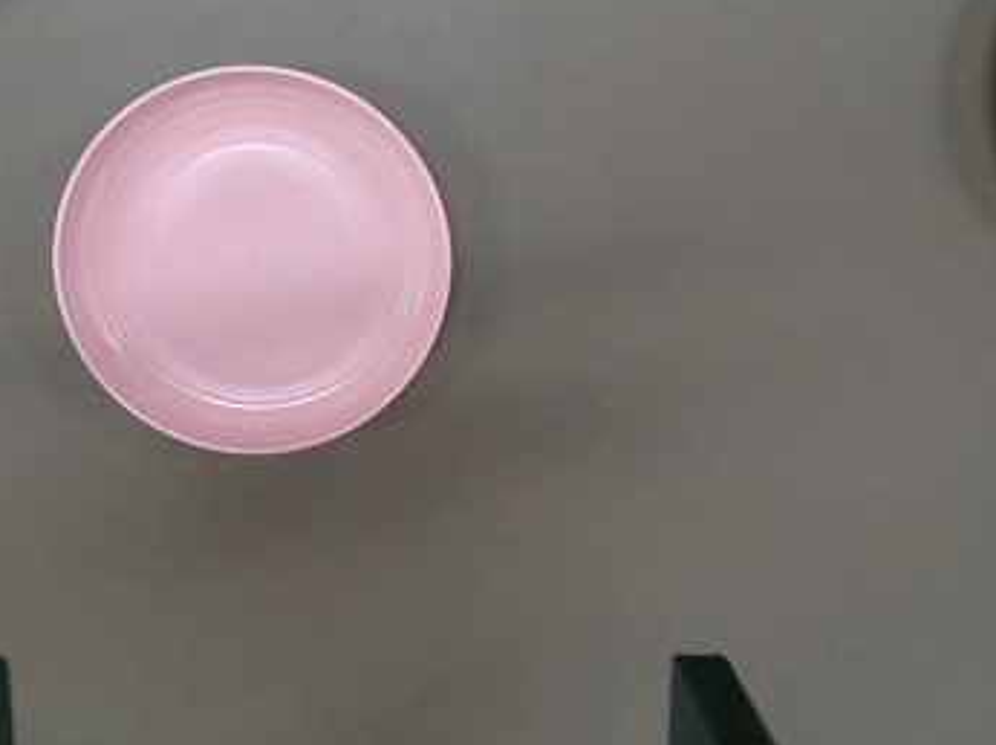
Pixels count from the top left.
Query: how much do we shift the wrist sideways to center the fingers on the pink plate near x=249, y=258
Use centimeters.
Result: left 7.5
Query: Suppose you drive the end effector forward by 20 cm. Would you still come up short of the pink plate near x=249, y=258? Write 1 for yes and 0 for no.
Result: 1
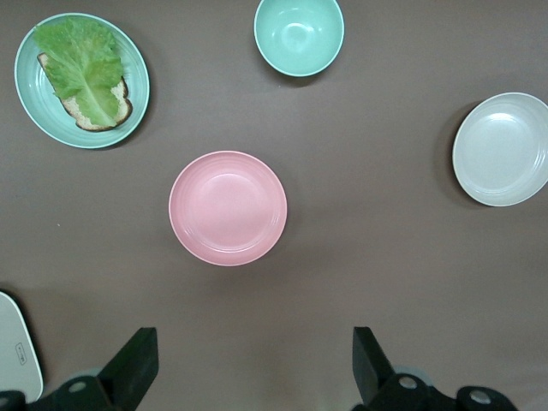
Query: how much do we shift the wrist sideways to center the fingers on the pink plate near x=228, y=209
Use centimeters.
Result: left 7.5
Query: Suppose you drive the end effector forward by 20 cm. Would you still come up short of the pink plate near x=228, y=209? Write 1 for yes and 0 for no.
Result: 1
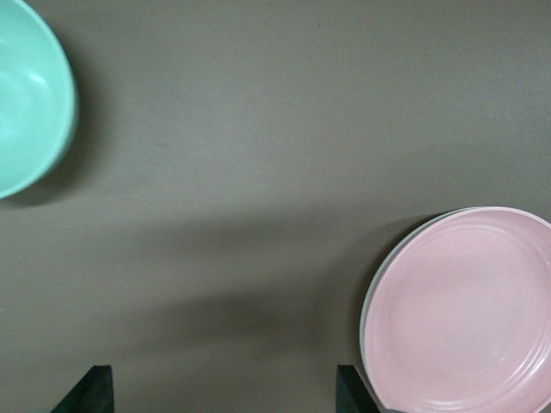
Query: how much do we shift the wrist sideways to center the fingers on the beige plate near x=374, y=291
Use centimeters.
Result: right 10.8
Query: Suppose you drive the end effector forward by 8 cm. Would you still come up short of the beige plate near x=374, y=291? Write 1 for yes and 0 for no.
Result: 1
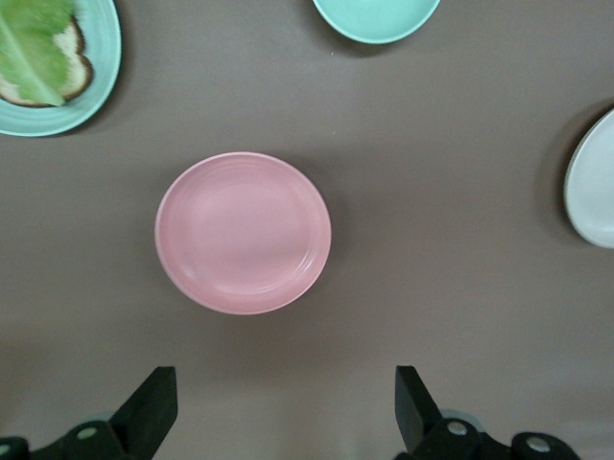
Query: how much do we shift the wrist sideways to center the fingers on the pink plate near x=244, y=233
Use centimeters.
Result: left 6.9
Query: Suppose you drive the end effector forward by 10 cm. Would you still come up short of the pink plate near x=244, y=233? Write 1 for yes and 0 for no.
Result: 1
